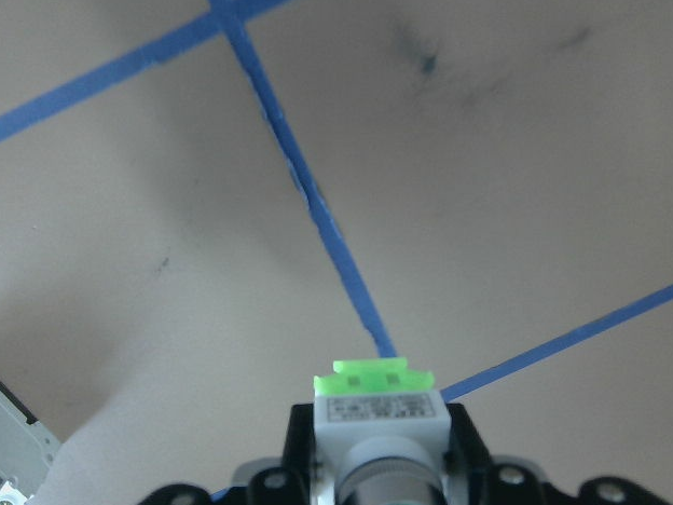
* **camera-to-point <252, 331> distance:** 11 inches
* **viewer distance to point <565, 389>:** 12 inches
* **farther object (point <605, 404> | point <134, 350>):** point <605, 404>
